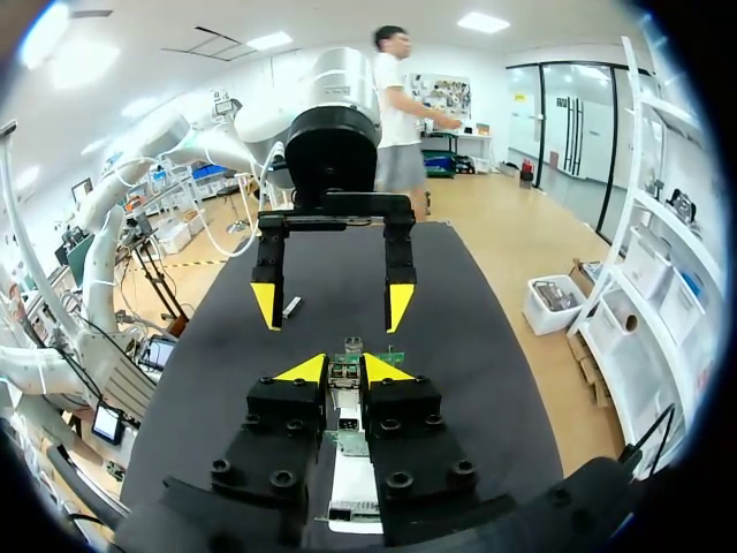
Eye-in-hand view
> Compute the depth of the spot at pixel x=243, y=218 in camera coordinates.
The spot at pixel x=243, y=218 sits about 2.763 m away.
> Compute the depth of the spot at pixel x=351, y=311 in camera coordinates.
The spot at pixel x=351, y=311 sits about 0.461 m away.
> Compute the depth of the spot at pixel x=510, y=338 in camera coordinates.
The spot at pixel x=510, y=338 sits about 0.352 m away.
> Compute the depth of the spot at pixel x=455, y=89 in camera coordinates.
The spot at pixel x=455, y=89 sits about 3.044 m away.
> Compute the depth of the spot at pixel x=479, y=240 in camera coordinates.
The spot at pixel x=479, y=240 sits about 2.002 m away.
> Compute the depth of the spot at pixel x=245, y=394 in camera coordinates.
The spot at pixel x=245, y=394 sits about 0.327 m away.
